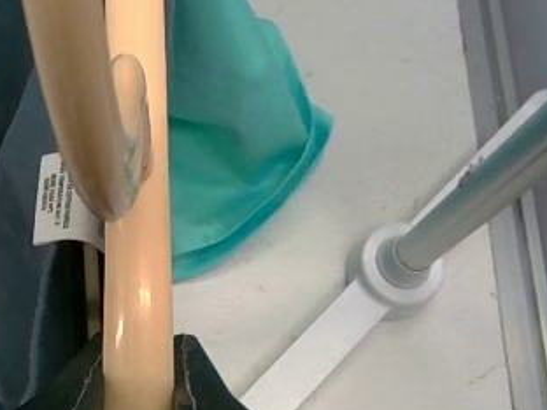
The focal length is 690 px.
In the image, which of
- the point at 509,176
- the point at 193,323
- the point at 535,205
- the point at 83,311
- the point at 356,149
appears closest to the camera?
the point at 83,311

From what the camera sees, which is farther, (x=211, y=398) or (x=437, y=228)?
(x=437, y=228)

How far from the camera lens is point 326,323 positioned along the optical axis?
435 mm

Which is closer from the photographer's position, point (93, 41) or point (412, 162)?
point (93, 41)

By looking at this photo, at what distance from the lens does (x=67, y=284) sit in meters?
0.152

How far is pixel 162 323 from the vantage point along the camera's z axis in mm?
117

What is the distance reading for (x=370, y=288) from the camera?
1.456 ft

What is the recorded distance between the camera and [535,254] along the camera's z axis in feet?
1.771

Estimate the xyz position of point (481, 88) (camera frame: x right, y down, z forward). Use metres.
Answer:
(0.158, -0.089, 0.569)

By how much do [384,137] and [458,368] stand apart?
0.171 meters

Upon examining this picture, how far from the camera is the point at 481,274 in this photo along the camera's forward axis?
0.501 m

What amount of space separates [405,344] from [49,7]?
16.67 inches

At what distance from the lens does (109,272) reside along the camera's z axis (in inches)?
4.69

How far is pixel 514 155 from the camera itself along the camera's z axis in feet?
1.001

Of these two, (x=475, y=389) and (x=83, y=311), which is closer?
(x=83, y=311)

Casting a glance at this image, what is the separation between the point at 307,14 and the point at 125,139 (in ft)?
1.496

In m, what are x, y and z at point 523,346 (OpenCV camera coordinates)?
(0.174, 0.100, 0.501)

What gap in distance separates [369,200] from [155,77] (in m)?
0.375

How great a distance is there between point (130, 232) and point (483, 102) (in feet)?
1.594

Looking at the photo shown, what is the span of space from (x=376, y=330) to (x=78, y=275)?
338 mm

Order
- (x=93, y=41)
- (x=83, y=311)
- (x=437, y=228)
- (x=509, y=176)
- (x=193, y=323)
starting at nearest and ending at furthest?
(x=93, y=41), (x=83, y=311), (x=509, y=176), (x=437, y=228), (x=193, y=323)

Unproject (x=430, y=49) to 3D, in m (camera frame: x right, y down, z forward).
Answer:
(0.118, -0.117, 0.561)

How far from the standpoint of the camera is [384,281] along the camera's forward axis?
0.445m
